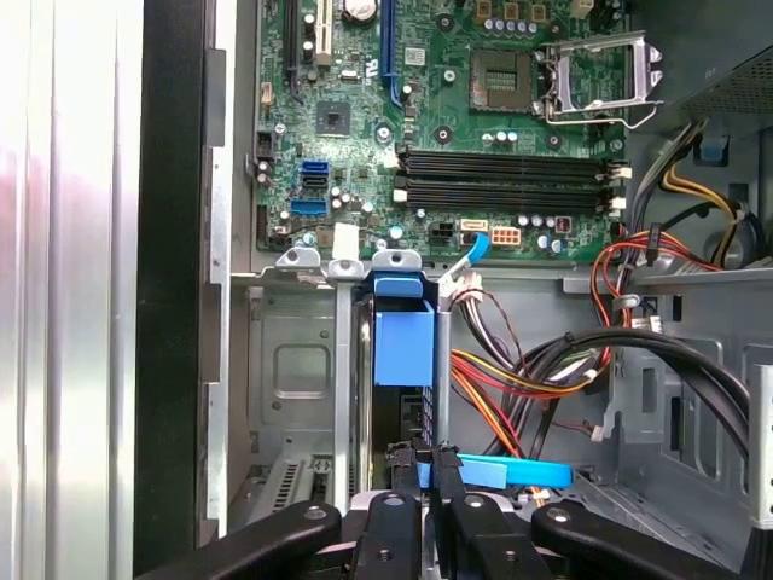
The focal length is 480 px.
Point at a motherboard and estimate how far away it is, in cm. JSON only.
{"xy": [401, 127], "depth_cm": 31.1}
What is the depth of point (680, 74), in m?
0.28
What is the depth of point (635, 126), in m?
0.30
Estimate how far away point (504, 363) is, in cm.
29.5
